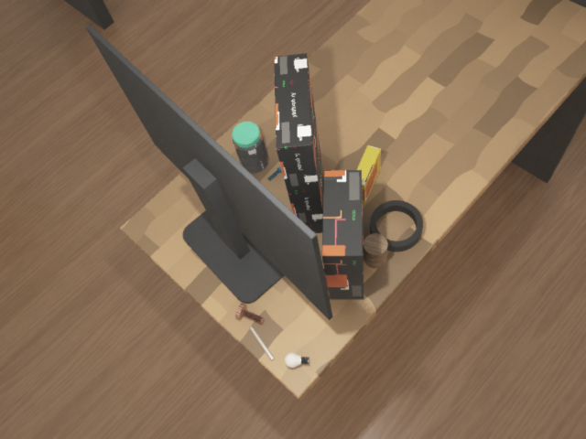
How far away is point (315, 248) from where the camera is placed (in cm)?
67.3

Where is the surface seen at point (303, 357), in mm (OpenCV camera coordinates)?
(18, 240, 976)

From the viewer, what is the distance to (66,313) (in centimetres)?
182.2

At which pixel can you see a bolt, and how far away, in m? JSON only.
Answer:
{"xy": [247, 314], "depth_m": 1.020}

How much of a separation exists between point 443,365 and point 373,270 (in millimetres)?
698

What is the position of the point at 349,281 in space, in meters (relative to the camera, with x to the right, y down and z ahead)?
(0.095, 0.104, 0.945)

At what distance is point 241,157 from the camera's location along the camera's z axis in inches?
44.72

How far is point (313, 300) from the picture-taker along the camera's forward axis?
0.914m

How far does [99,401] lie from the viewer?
65.94 inches

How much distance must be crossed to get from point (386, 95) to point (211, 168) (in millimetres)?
552

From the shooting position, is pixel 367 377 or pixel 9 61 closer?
pixel 367 377

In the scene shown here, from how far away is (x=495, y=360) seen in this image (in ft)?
5.217

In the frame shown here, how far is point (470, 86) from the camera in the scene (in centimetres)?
121.8

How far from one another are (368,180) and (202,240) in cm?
34.7

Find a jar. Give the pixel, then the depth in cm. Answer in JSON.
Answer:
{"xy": [250, 146], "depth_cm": 109.8}

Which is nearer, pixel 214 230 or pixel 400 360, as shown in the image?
pixel 214 230

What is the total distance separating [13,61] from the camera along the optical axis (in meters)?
2.396

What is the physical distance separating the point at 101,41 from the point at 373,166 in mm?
526

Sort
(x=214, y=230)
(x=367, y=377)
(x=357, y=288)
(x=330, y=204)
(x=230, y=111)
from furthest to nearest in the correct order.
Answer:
(x=230, y=111) → (x=367, y=377) → (x=214, y=230) → (x=357, y=288) → (x=330, y=204)
